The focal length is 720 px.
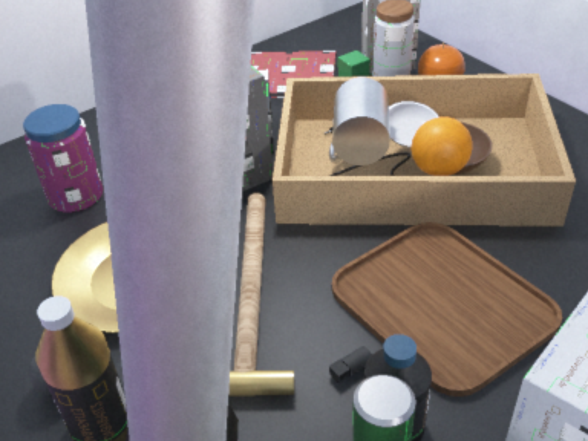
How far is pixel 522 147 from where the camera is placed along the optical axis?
3.603ft

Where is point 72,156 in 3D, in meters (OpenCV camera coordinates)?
(-0.304, -0.087, 0.980)

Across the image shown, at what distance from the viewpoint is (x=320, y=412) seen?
768mm

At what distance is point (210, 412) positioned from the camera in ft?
1.617

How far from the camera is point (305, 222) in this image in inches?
39.22

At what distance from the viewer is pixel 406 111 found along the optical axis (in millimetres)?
1082

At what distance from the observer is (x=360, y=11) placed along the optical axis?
147.0cm

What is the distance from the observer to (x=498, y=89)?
112.5 centimetres

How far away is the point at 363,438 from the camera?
631mm

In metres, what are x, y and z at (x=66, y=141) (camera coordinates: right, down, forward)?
(-0.307, -0.106, 0.964)

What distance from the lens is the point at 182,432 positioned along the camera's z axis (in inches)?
19.32
